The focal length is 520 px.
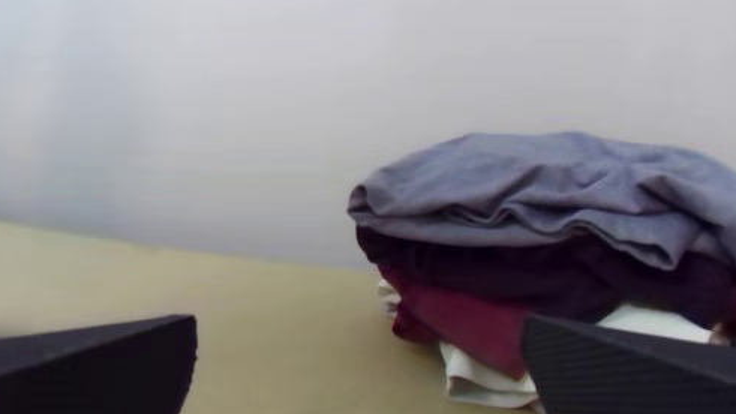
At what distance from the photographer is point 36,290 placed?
1.463ft

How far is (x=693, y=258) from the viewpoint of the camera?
0.243 meters

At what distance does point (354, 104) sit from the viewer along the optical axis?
0.603 metres

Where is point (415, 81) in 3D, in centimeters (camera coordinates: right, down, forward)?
(5.6, -14.6, 58.9)

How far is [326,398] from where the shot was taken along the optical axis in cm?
33.1

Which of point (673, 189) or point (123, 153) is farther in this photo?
point (123, 153)

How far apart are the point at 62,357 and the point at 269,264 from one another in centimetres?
52.2

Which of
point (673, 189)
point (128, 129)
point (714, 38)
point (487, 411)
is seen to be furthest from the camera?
point (128, 129)

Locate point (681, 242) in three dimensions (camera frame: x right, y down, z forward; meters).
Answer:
(0.167, 0.019, 0.238)

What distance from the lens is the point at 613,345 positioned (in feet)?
0.238

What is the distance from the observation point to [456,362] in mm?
328

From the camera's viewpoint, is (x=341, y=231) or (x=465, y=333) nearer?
(x=465, y=333)

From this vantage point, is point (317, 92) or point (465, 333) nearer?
point (465, 333)

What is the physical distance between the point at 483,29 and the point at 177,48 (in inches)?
15.09

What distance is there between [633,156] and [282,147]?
0.427 metres

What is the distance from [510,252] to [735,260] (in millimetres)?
141

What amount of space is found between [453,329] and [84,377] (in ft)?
0.960

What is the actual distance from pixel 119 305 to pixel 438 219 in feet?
1.023

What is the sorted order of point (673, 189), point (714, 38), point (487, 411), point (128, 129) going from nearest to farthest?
point (673, 189), point (487, 411), point (714, 38), point (128, 129)

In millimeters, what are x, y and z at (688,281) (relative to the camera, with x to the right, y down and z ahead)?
(177, 42, 242)

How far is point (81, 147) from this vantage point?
0.658 m

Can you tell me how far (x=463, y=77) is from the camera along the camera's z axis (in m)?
0.582

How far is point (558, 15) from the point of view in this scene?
1.810ft
